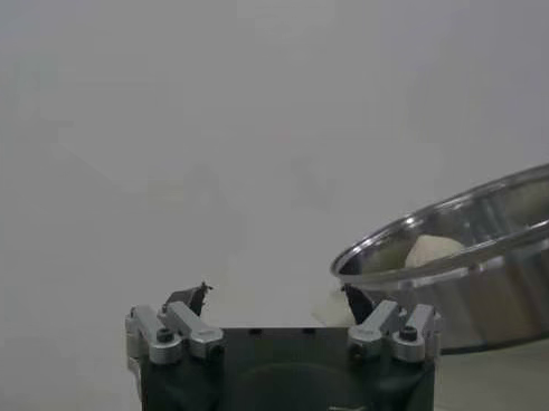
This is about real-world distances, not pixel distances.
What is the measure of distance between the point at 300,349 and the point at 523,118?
836 mm

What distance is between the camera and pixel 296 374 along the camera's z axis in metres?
0.142

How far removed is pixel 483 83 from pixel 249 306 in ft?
2.140

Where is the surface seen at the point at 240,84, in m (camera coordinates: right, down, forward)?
(-0.062, -0.221, 0.671)

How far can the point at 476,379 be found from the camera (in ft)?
0.937

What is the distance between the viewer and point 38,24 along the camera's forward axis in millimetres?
607

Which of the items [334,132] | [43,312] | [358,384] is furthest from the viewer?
[334,132]

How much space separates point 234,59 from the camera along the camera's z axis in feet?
2.204

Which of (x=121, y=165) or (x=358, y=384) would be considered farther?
(x=121, y=165)

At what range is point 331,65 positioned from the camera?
0.710 metres

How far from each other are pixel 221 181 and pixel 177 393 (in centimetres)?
54.0

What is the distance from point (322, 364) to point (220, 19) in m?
0.674

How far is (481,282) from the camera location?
0.273 meters

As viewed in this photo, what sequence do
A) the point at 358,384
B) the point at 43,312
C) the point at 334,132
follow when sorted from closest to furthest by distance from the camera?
1. the point at 358,384
2. the point at 43,312
3. the point at 334,132

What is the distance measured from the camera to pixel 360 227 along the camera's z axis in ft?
2.315

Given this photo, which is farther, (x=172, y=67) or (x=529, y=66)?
(x=529, y=66)

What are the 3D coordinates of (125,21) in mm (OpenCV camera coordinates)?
(-264, -325, 636)

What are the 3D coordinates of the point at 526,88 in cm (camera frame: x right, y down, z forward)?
(52.6, -24.5, 79.1)

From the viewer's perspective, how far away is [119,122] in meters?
0.624

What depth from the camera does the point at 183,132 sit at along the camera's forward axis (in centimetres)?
64.5

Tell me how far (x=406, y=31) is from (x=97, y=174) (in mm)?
653

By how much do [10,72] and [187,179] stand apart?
1.133 ft

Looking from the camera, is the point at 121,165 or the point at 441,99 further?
the point at 441,99
